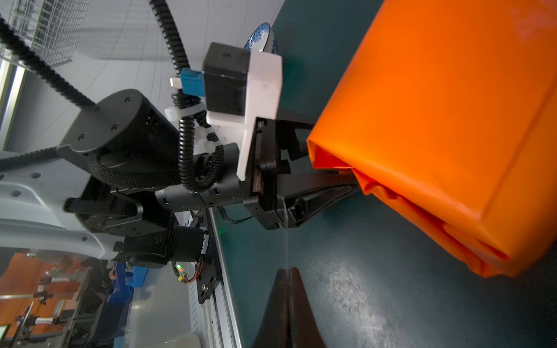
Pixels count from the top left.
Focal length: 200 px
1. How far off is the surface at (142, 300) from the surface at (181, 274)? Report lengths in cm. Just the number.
37.3
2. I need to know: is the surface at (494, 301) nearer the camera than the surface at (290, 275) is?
No.
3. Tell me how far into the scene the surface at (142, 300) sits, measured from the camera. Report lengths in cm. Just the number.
65.3
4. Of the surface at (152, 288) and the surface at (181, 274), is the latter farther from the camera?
No.
